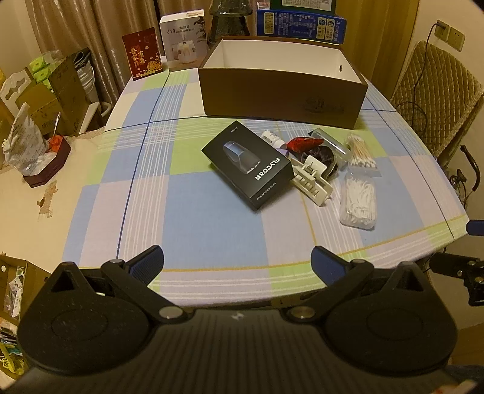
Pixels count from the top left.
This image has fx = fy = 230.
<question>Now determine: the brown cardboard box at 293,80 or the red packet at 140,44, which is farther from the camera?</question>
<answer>The red packet.</answer>
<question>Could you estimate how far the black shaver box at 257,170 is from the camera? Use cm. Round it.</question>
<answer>32 centimeters.</answer>
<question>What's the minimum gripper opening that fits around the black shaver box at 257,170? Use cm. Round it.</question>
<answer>8 centimeters.</answer>
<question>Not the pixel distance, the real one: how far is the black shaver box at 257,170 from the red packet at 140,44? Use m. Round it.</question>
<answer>0.57 meters.</answer>
